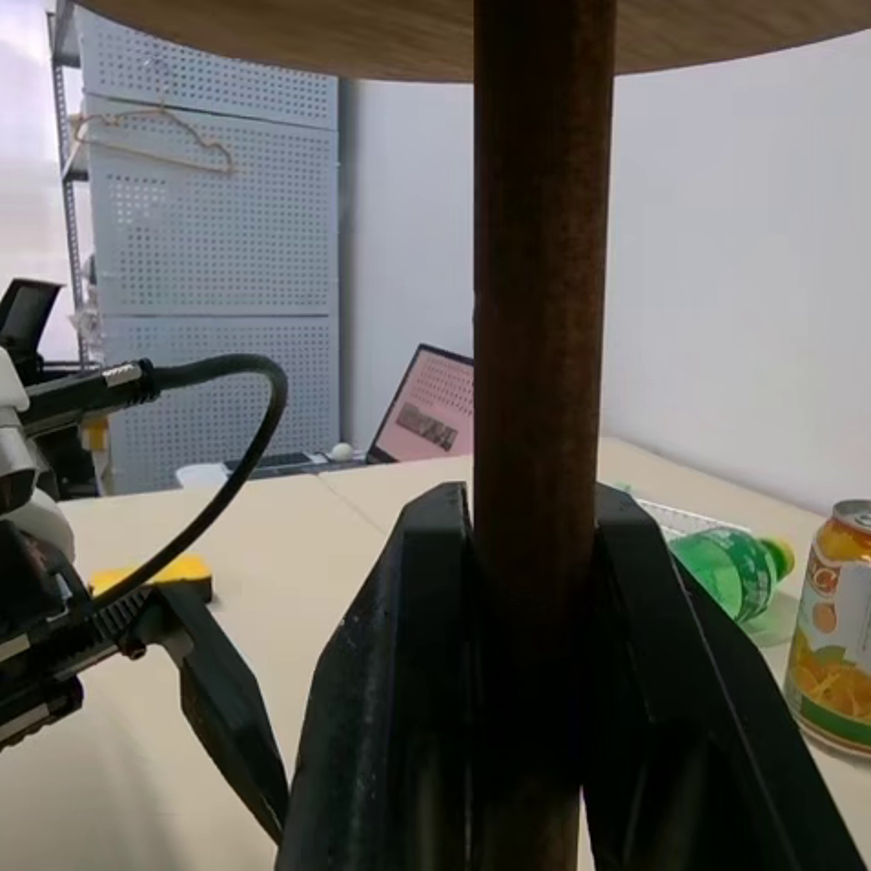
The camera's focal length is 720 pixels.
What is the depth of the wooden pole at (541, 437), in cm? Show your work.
Actual size: about 1.1 cm
Endpoints: (476, 437), (596, 437)
Size in the image = 596 - 476 = 120 px
Depth = focal length * actual size / size in the image = 720 * 1.1 / 120 = 6.6 cm
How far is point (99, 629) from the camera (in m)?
0.195
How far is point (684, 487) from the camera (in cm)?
73.3
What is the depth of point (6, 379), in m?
0.157
